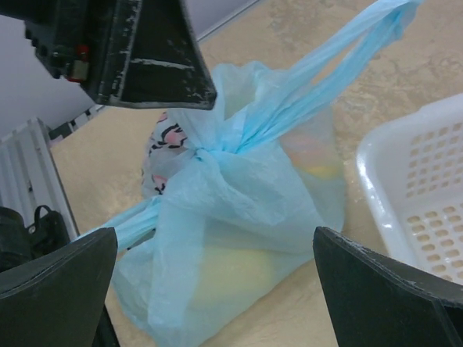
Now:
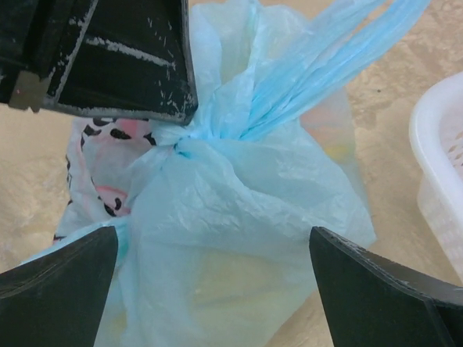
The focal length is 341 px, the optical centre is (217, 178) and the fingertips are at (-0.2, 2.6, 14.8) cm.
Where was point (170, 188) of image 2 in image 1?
[182, 178]
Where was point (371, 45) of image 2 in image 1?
[322, 94]
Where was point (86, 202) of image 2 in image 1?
[149, 193]
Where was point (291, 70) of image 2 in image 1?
[266, 109]
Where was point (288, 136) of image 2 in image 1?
[264, 152]
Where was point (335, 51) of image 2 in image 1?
[296, 97]
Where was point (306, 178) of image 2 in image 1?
[268, 181]
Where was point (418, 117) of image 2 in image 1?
[357, 150]
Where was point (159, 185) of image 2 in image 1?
[177, 176]
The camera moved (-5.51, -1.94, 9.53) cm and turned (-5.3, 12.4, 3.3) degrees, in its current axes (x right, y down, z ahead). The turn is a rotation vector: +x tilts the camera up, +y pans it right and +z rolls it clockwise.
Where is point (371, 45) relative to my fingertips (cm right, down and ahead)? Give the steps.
In image 1: (322, 94)
Lens distortion: small
Corrected for the turn = (322, 94) rotated by (5.3, -12.4, -3.3) degrees = (241, 60)
Parallax in x = 241 - 371 = -130 px
Pixels from centre = 241 - 217 = 24 px
Depth = (focal length × move right - pixels from centre × move ahead) / parallax = (341 × (-5.51) - 24 × 9.53) / (-130) = (-1878.91 - 228.72) / (-130) = -2107.63 / (-130) = 16.2 cm
Right of the camera = (x - centre x) × depth / focal length = (371 - 217) × 16.2 / 341 = 7.3 cm
Down from the camera = (y - centre y) × depth / focal length = (45 - 178) × 16.2 / 341 = -6.3 cm
From the fingertips = (right, down, depth) - fingertips = (7.3, -6.3, 16.2) - (-0.2, 2.6, 14.8) = (7.5, -8.9, 1.4) cm
Would the fingertips close on that exact spot? no
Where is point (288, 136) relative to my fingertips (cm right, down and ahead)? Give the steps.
In image 1: (264, 152)
Lens distortion: small
Corrected for the turn = (264, 152) rotated by (5.3, -12.4, -3.3) degrees = (187, 120)
Parallax in x = 187 - 288 = -101 px
Pixels from centre = 187 - 217 = -30 px
Depth = (focal length × move right - pixels from centre × move ahead) / parallax = (341 × (-5.51) - (-30) × 9.53) / (-101) = (-1878.91 - (-285.9)) / (-101) = -1593.01 / (-101) = 15.8 cm
Right of the camera = (x - centre x) × depth / focal length = (288 - 217) × 15.8 / 341 = 3.3 cm
Down from the camera = (y - centre y) × depth / focal length = (136 - 178) × 15.8 / 341 = -1.9 cm
From the fingertips = (right, down, depth) - fingertips = (3.3, -1.9, 15.8) - (-0.2, 2.6, 14.8) = (3.5, -4.5, 1.0) cm
Would the fingertips close on that exact spot? no
